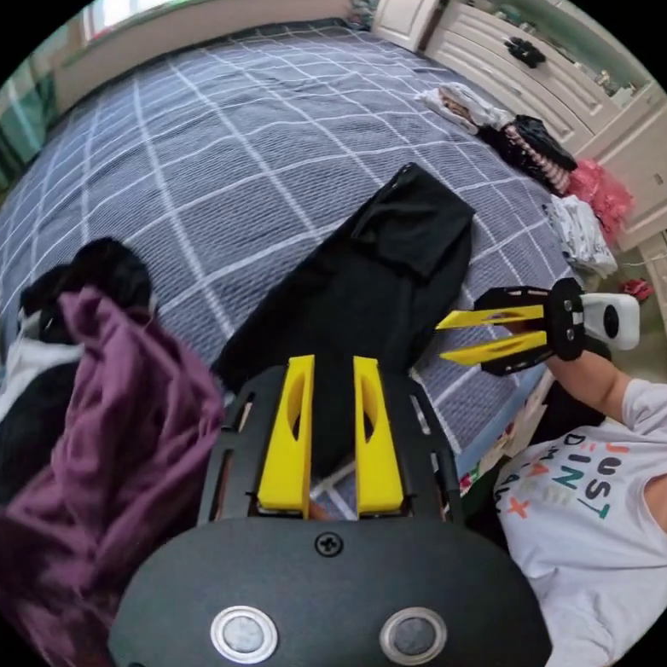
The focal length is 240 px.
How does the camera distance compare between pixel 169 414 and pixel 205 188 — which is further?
pixel 205 188

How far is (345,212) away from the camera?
37.8 centimetres

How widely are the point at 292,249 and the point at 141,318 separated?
0.222 m

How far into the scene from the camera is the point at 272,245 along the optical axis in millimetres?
335

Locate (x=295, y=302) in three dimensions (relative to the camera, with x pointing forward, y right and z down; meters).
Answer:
(0.308, -0.049, -0.041)

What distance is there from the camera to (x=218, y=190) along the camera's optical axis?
344mm

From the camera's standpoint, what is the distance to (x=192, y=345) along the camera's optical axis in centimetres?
27.6

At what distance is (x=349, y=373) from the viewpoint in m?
0.289

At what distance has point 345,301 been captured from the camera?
32.4 cm

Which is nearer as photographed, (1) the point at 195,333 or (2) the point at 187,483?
(2) the point at 187,483

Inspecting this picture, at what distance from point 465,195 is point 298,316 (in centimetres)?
48.5

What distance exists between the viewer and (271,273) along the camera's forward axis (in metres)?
0.321

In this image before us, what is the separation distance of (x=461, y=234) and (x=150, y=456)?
1.803 feet

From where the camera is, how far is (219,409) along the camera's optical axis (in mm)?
220

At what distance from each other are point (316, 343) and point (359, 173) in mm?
349

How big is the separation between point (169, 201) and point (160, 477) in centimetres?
41.2

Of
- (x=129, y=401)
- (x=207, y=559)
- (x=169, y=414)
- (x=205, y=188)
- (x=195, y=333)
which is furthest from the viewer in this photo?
(x=205, y=188)

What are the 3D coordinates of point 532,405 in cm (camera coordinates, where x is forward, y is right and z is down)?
(37.3, 40.9, 13.5)

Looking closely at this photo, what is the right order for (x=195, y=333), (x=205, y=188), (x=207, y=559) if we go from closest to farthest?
(x=207, y=559)
(x=195, y=333)
(x=205, y=188)

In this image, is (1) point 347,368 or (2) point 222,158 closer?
(1) point 347,368

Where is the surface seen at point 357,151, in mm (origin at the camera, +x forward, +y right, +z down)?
(434, 51, -391)

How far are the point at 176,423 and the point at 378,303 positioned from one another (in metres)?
0.285

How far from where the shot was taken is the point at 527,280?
17.11 inches
